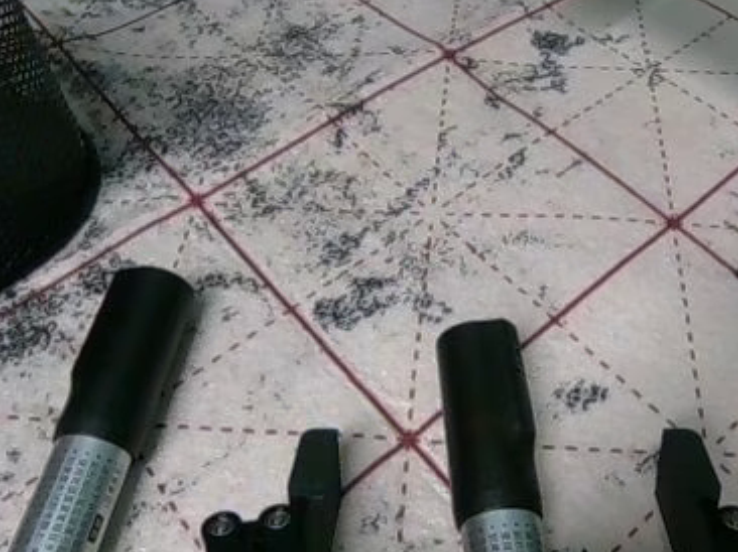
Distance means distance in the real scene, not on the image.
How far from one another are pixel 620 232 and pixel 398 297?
0.066 metres

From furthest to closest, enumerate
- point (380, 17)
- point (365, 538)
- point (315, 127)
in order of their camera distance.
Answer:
1. point (380, 17)
2. point (315, 127)
3. point (365, 538)

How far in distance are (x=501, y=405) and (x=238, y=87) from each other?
153 mm

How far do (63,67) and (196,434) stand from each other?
156 mm

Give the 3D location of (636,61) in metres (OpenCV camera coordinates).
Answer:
(0.094, -0.075, 0.264)

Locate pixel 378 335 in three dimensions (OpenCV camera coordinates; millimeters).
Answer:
(3, 15, 210)

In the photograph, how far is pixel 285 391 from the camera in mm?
203

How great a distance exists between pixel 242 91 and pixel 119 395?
0.122 meters

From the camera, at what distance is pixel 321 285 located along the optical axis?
0.726 feet

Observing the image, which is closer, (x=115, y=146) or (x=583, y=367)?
(x=583, y=367)

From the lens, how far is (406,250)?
8.85 inches

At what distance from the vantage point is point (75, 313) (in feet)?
0.731

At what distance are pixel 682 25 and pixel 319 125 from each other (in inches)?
5.48

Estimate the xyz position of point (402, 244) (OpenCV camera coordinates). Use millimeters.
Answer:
(10, -9, 226)

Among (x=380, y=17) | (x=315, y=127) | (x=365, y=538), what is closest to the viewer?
(x=365, y=538)

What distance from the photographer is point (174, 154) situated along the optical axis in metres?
0.255

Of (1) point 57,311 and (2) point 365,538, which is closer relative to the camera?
(2) point 365,538

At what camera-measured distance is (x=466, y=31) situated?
28.1cm

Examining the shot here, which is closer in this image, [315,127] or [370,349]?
[370,349]

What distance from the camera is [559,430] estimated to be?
190 mm

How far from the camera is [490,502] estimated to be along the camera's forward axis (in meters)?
0.164

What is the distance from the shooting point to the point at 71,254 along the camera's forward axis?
0.235m

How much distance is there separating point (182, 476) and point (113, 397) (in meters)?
0.024
